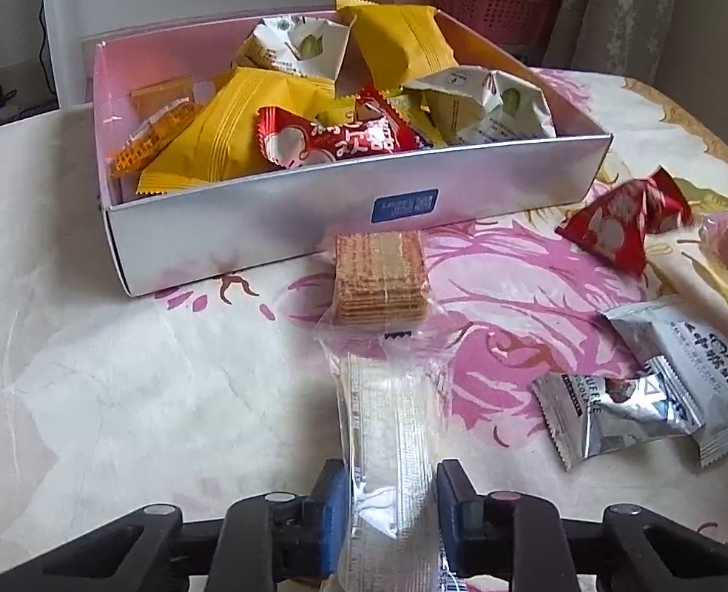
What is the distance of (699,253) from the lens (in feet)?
0.93

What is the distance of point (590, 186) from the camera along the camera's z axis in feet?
0.95

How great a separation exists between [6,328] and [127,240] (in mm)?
70

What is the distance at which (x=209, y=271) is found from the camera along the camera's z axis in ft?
0.73

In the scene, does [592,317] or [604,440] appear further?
[592,317]

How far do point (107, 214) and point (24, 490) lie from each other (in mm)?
101

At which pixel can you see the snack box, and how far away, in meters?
(365,212), 0.234 meters

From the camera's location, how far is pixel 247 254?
0.23 m

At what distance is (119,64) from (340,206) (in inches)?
8.06

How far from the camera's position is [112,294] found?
21.5 centimetres

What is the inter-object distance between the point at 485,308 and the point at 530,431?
0.06m

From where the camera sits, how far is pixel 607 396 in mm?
180

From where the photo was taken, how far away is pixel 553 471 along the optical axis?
177 millimetres

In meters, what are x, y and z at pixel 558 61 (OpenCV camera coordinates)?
(0.338, -0.426, 0.878)

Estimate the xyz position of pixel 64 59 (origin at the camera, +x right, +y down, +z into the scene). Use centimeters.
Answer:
(-44.6, -36.1, 68.1)

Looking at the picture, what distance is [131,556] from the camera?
73 millimetres

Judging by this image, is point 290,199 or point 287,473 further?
point 290,199

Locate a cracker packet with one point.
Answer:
[383, 352]

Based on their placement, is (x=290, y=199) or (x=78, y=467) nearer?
(x=78, y=467)
